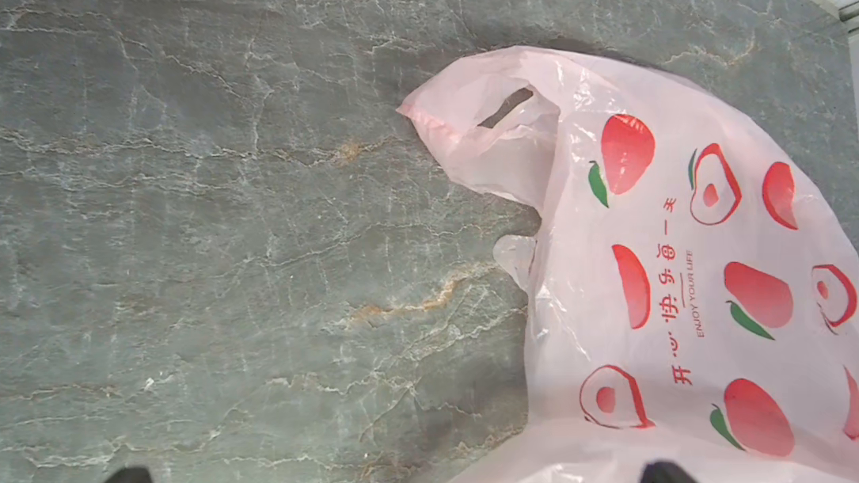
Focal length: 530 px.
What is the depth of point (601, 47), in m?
0.490
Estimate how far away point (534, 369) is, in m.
0.374
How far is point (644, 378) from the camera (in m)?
0.383
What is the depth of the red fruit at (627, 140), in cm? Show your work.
Physical span ≈ 5.3 cm
Edges: (624, 114), (633, 187)
Apparent span = √((633 - 624)² + (187 - 114)²) = 74 px
Distance from the camera = focal length · physical span / apparent span = 530 · 5.3 / 74 = 38.0 cm
